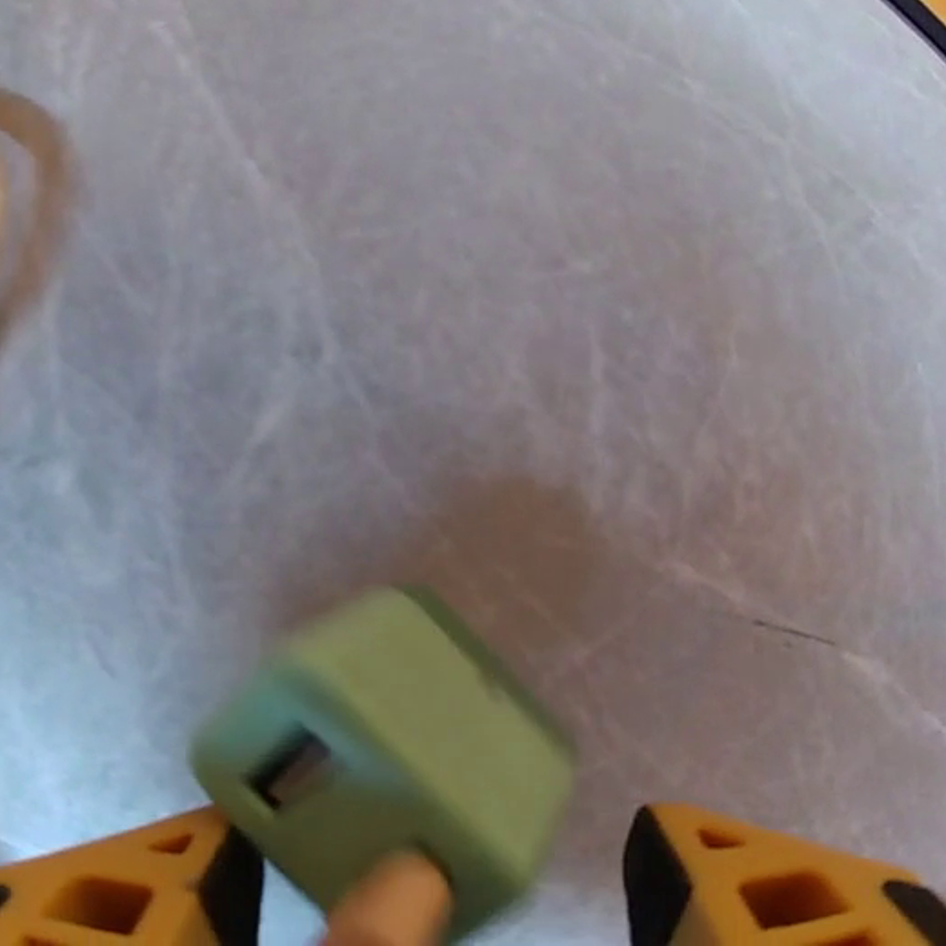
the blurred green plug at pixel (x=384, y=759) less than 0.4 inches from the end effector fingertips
No.
